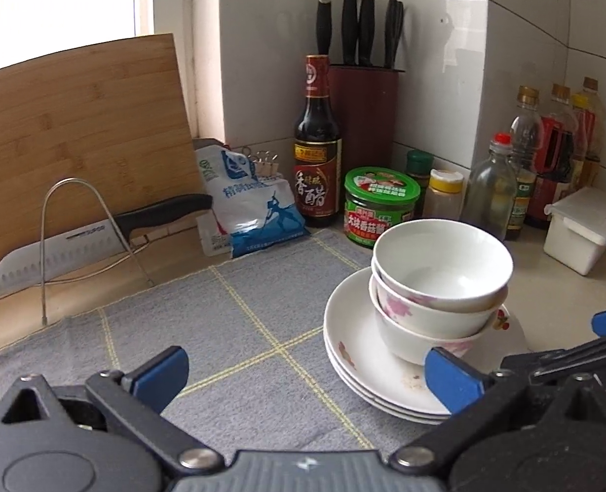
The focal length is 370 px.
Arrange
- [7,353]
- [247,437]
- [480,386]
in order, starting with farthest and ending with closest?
[7,353], [247,437], [480,386]

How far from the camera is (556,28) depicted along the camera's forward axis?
51.8cm

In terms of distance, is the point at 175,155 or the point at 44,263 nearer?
the point at 44,263

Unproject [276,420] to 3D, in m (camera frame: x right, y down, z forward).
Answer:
(-0.022, 0.138, 0.268)

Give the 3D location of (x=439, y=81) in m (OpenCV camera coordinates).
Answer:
(0.200, -0.244, 0.477)

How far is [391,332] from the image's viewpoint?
0.882ft

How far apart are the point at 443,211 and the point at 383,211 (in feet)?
0.32

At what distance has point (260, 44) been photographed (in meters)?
0.48

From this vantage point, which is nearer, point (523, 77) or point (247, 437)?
point (247, 437)

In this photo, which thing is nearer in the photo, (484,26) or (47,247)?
(47,247)

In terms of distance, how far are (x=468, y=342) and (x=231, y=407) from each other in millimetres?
195

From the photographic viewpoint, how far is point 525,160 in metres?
0.46

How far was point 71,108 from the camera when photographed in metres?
0.35

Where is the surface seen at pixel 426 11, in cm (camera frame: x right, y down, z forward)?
(18.1, -35.1, 44.5)

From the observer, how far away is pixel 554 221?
1.508 feet

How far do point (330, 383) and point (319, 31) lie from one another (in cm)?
44.7

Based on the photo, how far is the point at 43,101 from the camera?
1.058 ft

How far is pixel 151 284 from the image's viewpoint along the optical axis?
417mm

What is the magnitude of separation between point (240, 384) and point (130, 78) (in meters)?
0.37

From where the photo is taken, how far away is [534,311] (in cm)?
37.7

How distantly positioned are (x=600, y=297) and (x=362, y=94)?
45.6 centimetres

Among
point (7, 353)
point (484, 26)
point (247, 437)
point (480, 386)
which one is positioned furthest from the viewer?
point (484, 26)

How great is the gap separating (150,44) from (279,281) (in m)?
0.35
